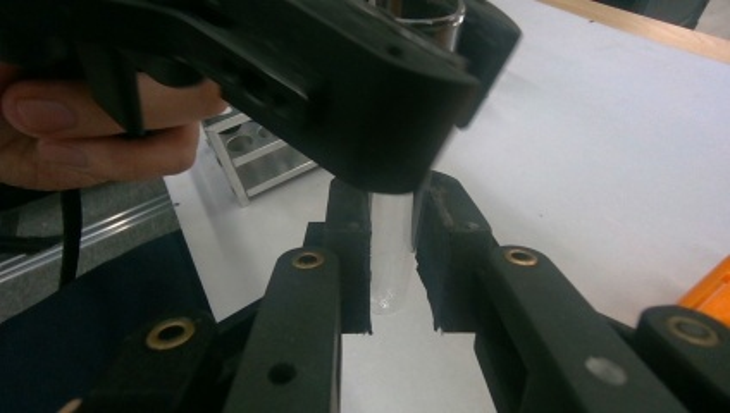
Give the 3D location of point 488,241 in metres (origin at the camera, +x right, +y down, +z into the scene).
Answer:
(0.026, 0.007, 0.078)

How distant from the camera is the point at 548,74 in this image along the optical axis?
1.201 feet

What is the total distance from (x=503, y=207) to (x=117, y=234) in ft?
4.166

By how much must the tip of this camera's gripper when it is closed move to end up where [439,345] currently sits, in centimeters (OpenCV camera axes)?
(3.1, 6.7, 8.7)

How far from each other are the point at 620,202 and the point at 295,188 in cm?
23.1

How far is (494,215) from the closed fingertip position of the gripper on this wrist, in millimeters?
163

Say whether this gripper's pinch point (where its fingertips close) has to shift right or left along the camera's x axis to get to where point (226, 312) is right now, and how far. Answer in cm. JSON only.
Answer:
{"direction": "left", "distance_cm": 9.1}

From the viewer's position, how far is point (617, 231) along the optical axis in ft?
0.782

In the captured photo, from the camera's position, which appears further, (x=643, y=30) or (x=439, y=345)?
(x=643, y=30)

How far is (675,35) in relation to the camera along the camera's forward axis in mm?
440

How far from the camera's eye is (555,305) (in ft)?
0.198

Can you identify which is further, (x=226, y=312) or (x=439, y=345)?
(x=226, y=312)

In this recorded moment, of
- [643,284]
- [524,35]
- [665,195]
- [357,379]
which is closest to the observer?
[357,379]

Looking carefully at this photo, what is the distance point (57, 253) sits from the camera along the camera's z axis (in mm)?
1135

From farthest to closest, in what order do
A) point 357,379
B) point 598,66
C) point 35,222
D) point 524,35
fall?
point 35,222 > point 524,35 > point 598,66 > point 357,379

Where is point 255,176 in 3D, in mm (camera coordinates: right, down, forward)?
(-81, -22, 278)

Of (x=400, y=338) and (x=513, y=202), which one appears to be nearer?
(x=400, y=338)

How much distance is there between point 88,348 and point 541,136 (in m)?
0.369

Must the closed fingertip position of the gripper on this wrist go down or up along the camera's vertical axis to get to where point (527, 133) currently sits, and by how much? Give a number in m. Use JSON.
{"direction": "up", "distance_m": 0.067}

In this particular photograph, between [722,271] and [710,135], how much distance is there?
0.190 meters

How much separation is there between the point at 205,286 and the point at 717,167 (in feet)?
1.195

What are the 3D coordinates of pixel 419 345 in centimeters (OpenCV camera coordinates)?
(2.9, 7.4, 20.0)

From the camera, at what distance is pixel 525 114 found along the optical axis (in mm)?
327

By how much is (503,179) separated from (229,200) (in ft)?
0.678

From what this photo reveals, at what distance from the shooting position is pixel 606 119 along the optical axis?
314 mm

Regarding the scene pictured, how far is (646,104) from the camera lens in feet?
1.062

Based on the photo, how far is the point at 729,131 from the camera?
0.292 meters
